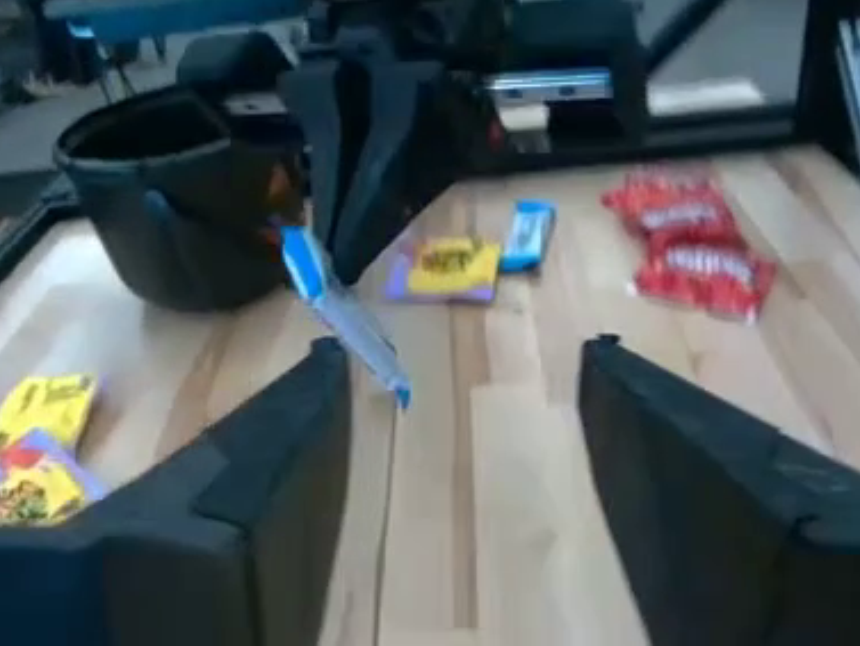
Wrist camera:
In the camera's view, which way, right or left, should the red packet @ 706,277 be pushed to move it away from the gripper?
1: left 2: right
2
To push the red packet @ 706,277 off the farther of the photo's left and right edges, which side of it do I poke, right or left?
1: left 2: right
2
